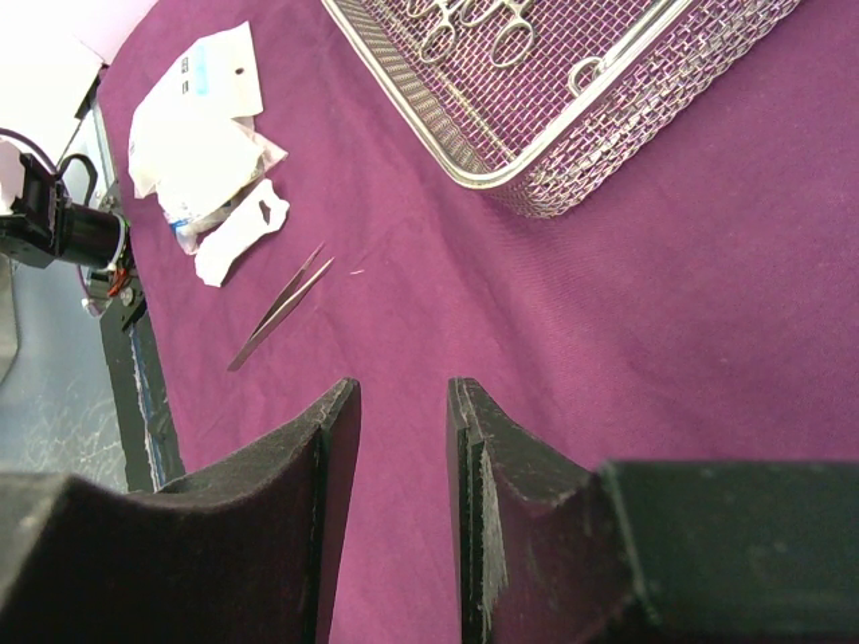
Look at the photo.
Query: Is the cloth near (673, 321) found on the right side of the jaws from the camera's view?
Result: Yep
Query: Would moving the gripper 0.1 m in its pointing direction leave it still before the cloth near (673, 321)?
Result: Nope
